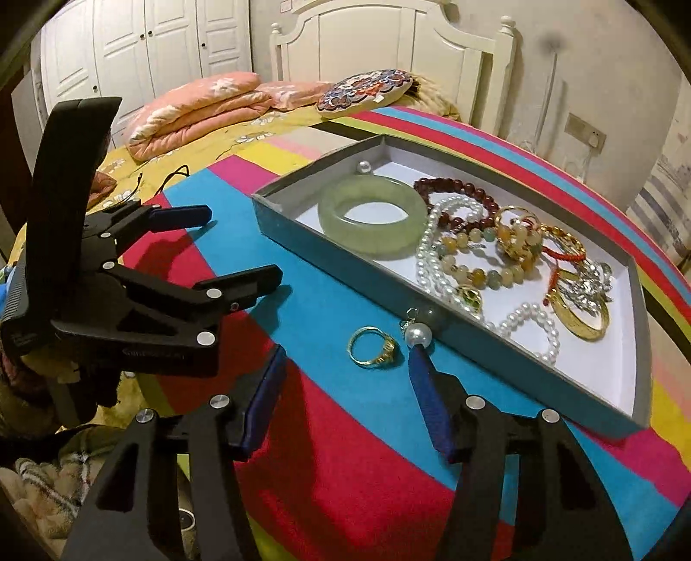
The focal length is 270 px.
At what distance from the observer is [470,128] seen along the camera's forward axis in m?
0.405

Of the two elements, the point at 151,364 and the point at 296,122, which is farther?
the point at 296,122

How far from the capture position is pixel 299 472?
0.307ft

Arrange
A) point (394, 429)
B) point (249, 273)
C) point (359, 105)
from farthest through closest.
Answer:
1. point (359, 105)
2. point (249, 273)
3. point (394, 429)

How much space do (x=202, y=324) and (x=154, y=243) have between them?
156mm

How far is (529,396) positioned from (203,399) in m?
0.170

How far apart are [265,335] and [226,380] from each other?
0.033 m

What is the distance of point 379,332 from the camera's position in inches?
5.46

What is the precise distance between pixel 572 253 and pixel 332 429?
0.227 metres

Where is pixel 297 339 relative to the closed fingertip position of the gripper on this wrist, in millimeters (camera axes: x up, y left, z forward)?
(8, 28, 7)

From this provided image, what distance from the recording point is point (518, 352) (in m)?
0.098

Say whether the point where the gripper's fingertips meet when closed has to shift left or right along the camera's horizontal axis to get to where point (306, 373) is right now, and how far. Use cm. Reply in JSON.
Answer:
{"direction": "left", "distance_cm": 2.2}

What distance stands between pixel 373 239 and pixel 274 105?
1.316 meters

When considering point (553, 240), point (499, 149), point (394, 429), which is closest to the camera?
point (394, 429)

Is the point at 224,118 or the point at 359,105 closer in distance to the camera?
the point at 359,105

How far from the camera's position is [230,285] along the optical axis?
0.411ft

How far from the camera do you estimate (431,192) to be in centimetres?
22.4

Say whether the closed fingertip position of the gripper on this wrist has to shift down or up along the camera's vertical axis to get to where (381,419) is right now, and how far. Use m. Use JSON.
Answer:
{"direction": "down", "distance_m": 0.024}

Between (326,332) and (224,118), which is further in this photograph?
(224,118)

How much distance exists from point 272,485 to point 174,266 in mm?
166

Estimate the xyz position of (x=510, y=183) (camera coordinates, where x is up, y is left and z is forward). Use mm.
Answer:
(95, -152, 202)

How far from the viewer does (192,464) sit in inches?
1.72

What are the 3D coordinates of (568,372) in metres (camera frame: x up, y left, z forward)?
(-0.052, -0.132, 0.112)

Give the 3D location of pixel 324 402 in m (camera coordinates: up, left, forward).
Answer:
(-0.054, 0.011, 0.115)

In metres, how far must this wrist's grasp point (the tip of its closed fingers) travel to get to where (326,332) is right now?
0.020

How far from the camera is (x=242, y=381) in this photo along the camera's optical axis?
8.2cm

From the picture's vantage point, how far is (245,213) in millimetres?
212
